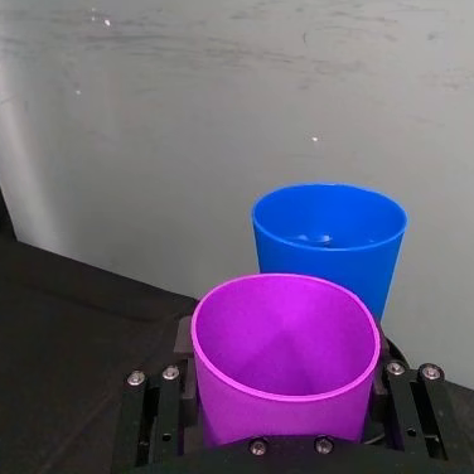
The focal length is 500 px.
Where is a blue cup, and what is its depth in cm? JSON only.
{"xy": [337, 233], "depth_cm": 23.0}
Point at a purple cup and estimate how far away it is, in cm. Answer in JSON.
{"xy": [286, 344], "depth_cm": 16.0}
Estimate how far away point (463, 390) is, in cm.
33.3
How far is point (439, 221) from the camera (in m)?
0.62
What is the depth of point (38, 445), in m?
0.31
